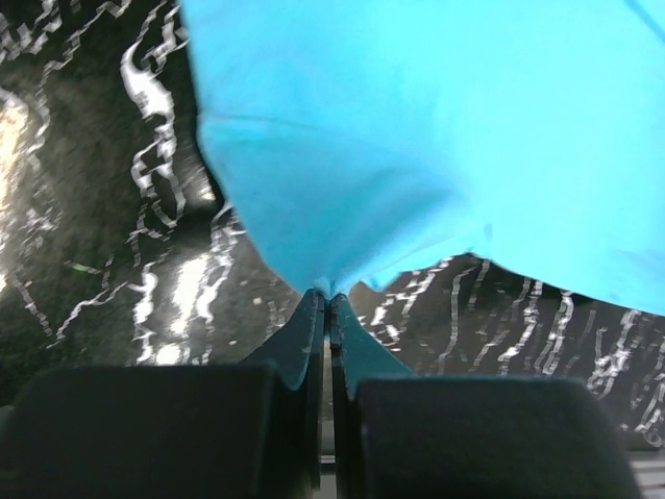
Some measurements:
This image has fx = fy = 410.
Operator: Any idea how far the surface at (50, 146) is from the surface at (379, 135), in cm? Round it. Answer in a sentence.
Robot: A string stretched from the surface at (50, 146) to the surface at (379, 135) would measure 18 cm.
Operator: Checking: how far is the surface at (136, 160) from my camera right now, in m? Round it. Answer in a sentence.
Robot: The depth of the surface at (136, 160) is 0.21 m.
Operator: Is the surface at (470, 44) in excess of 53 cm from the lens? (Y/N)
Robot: N
